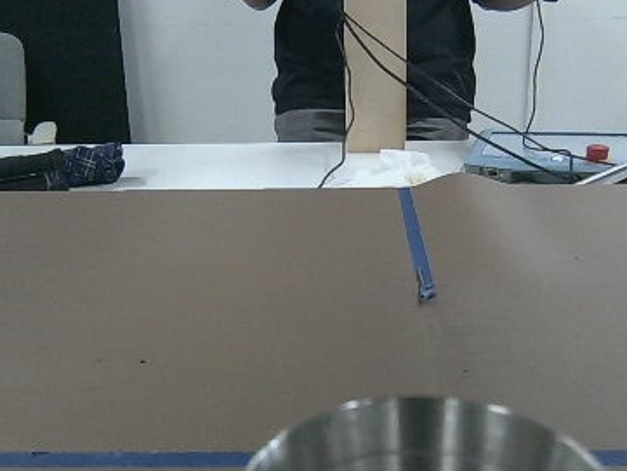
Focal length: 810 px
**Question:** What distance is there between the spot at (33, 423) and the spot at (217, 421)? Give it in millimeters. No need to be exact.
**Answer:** Roughly 79 millimeters

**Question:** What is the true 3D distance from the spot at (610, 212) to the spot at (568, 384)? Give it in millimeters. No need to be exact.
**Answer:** Roughly 280 millimeters

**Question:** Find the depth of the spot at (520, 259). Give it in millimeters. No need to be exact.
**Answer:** Roughly 512 millimeters

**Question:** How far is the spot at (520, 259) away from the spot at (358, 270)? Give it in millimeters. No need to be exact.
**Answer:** Roughly 104 millimeters

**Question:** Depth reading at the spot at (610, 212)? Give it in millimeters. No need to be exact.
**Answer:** Roughly 603 millimeters

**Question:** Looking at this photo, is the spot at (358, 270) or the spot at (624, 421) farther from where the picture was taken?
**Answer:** The spot at (358, 270)

